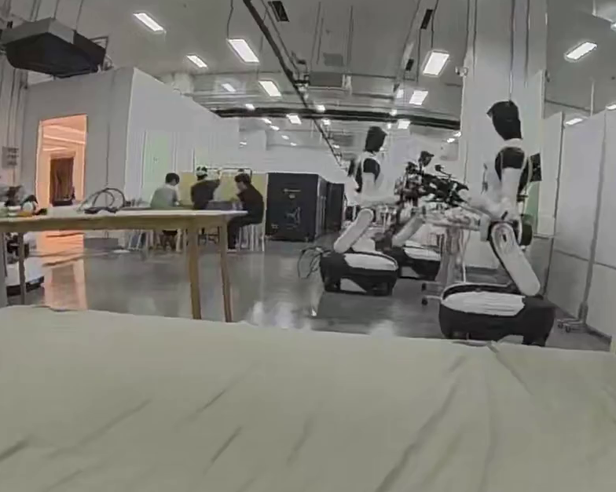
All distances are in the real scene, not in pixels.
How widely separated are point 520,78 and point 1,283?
6.101 metres

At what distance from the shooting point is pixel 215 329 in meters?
1.171

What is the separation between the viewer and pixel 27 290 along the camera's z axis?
150.48 inches

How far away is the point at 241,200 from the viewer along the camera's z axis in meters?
6.910

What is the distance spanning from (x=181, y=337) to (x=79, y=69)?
7.293m

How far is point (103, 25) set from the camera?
7369 mm

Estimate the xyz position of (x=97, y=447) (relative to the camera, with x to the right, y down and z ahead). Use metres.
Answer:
(-0.308, 0.267, 0.546)

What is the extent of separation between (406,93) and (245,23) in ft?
10.534

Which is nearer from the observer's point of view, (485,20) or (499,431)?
(499,431)

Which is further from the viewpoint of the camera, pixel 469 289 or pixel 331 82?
pixel 331 82

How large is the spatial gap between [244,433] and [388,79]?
8592mm

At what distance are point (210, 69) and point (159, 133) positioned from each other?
179.5cm

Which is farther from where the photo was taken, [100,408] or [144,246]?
[144,246]

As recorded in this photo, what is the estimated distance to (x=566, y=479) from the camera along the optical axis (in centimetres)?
46.5

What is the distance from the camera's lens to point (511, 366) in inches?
36.10

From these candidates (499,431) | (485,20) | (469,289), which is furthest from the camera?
(485,20)

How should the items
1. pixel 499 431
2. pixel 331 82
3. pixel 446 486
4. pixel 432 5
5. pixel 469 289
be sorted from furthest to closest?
pixel 331 82 > pixel 432 5 > pixel 469 289 > pixel 499 431 > pixel 446 486

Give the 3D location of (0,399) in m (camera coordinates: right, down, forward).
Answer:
(-0.581, 0.247, 0.675)

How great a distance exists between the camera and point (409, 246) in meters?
5.100

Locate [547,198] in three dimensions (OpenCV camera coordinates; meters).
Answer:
(2.209, -0.518, 3.790)

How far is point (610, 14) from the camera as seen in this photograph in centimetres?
569.7

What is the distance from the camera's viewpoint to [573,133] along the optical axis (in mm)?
3400

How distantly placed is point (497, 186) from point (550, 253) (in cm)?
175.4
